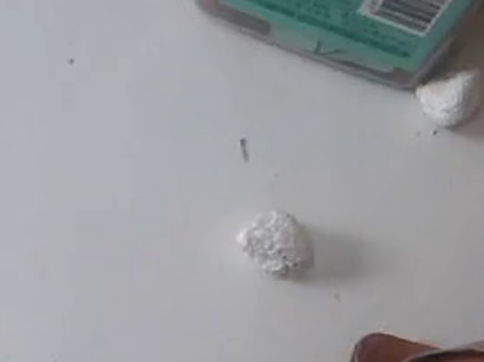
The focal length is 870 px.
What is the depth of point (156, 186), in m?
0.247
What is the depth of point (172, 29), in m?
0.264
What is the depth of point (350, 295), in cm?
25.1
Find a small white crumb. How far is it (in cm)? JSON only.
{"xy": [274, 241], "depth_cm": 24.1}
